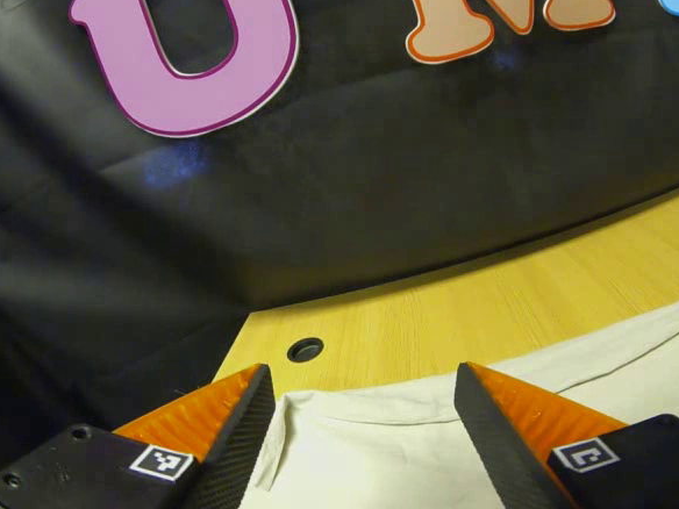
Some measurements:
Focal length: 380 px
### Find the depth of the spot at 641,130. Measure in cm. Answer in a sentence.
In this image, the depth of the spot at 641,130 is roughly 37.0 cm.

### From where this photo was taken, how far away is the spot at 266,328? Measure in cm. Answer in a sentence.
Relative to the camera, the spot at 266,328 sits at a depth of 56.9 cm.

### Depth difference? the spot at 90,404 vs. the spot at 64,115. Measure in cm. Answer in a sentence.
The distance from the camera to the spot at 90,404 exceeds that to the spot at 64,115 by 19.3 cm.

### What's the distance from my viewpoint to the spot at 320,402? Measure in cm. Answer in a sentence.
The z-distance from the camera to the spot at 320,402 is 36.4 cm.

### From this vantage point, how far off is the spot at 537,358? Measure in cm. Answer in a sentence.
The camera is separated from the spot at 537,358 by 30.8 cm.

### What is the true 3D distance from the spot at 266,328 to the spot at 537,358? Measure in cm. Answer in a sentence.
Measured point to point, the spot at 266,328 and the spot at 537,358 are 39.7 cm apart.

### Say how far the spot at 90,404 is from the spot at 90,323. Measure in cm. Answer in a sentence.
The direct distance between the spot at 90,404 and the spot at 90,323 works out to 22.6 cm.

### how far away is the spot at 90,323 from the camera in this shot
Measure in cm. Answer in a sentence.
The range from the camera to the spot at 90,323 is 52.7 cm.

